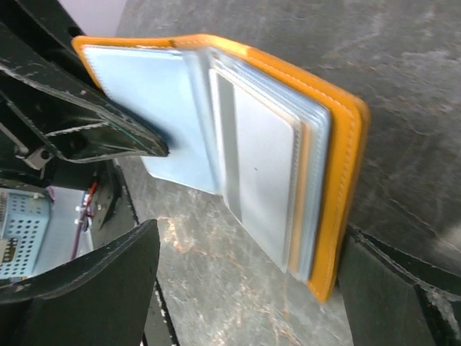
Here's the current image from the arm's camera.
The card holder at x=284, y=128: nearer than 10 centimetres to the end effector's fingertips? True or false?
True.
